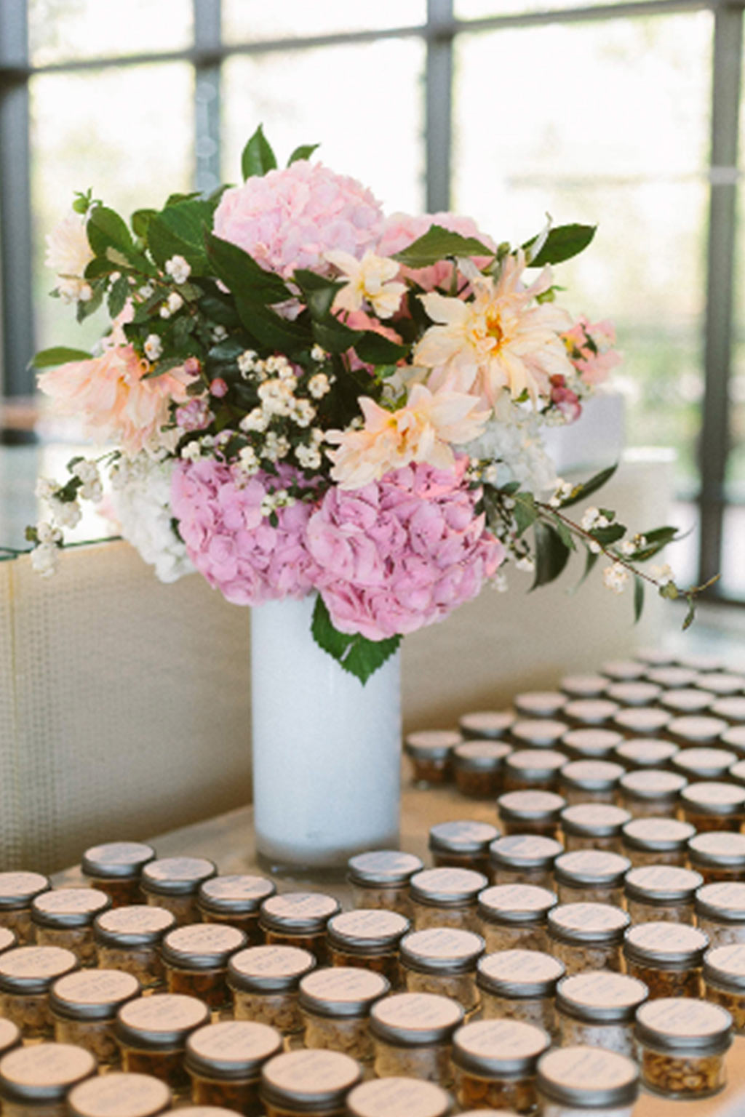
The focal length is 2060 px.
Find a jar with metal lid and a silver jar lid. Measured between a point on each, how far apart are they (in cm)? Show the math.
Jar with metal lid: at (682, 1047), depth: about 153.5 cm
Silver jar lid: at (588, 1078), depth: about 148.0 cm
Gap in the image plane: about 7.7 cm
Depth gap = 153.5 - 148.0 = 5.5 cm
Distance = sqrt(gap in the image plane^2 + depth gap^2) = sqrt(7.7^2 + 5.5^2) = 9.5 cm
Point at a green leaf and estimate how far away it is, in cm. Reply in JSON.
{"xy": [350, 646], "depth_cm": 183.4}
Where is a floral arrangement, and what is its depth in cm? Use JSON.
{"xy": [329, 401], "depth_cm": 173.2}
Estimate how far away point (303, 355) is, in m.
1.71
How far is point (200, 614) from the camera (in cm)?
215.0
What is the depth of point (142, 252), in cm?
174.9
